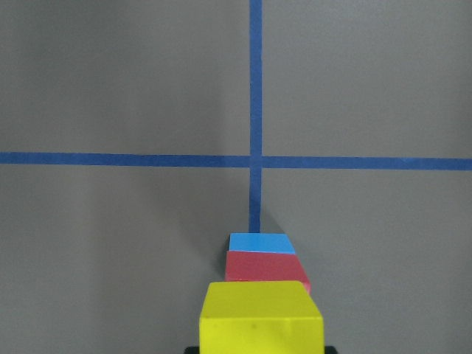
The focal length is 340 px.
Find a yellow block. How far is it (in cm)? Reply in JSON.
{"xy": [248, 317], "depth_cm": 13.8}
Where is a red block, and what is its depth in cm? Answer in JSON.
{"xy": [245, 265], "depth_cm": 22.2}
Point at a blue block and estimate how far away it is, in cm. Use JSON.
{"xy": [245, 243], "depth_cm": 26.7}
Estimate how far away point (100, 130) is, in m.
0.287
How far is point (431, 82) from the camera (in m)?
0.280
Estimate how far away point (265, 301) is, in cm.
15.2
